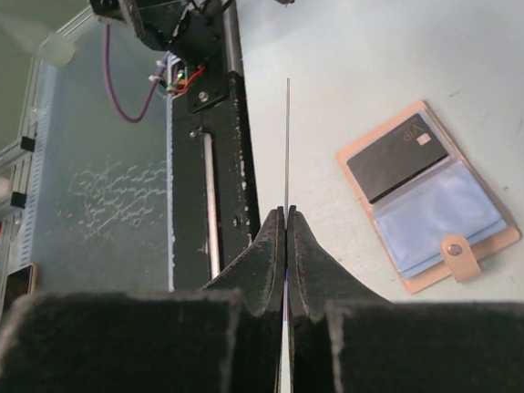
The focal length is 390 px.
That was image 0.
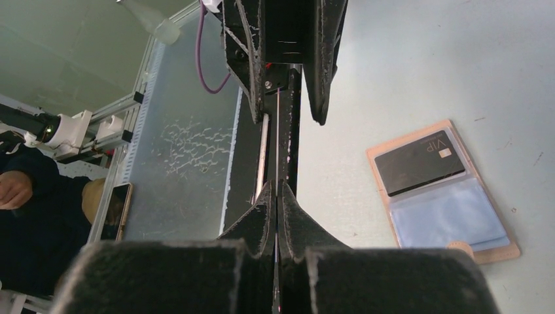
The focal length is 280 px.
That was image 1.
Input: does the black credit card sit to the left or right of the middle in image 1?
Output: Right.
